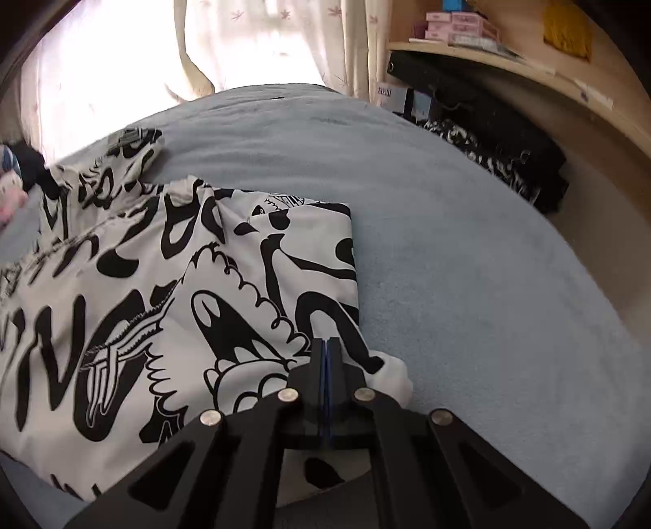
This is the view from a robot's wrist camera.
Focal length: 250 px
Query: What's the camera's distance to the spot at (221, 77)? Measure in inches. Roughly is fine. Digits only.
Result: 29
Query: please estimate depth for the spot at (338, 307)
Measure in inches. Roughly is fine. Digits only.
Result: 5
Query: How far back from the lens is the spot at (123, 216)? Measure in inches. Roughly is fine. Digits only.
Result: 7
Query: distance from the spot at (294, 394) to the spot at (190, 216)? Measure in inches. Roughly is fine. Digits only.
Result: 7
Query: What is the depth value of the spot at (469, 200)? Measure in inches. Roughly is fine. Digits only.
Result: 10
